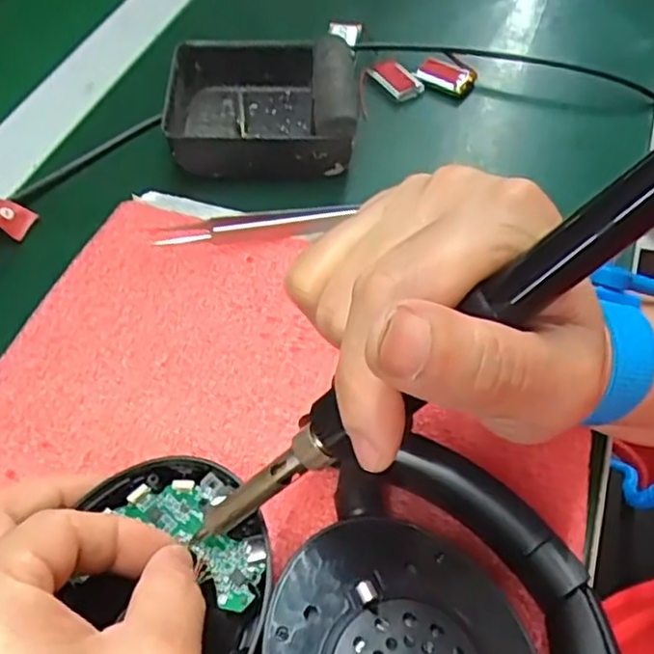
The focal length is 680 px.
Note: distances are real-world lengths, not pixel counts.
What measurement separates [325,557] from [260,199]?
197 mm

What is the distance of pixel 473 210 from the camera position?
162mm

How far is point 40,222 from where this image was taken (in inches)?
13.05

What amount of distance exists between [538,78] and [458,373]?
31.7 centimetres

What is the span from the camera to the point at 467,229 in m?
0.158

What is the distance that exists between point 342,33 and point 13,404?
30.4 centimetres

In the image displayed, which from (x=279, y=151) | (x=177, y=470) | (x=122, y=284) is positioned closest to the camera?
(x=177, y=470)

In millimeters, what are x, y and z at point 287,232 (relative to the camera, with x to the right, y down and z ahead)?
(-18, -43, 313)

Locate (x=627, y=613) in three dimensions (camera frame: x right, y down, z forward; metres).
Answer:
(0.173, 0.165, 0.389)

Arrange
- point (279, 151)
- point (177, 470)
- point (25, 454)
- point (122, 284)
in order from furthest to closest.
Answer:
point (279, 151), point (122, 284), point (25, 454), point (177, 470)

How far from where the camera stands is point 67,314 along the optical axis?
287 millimetres

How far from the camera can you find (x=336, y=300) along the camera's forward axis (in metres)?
0.169

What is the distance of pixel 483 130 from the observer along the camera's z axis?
37.2 centimetres

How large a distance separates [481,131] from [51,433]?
10.49 inches

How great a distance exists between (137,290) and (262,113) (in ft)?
0.447

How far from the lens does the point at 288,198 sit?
345 millimetres

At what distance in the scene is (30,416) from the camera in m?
0.260

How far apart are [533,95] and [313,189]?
0.156 metres

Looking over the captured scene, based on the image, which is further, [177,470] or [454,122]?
[454,122]

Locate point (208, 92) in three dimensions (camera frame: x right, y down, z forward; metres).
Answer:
(-0.066, -0.131, 0.379)

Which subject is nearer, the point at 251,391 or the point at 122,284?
the point at 251,391

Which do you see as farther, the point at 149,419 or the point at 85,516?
the point at 149,419

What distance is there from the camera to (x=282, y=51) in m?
0.374
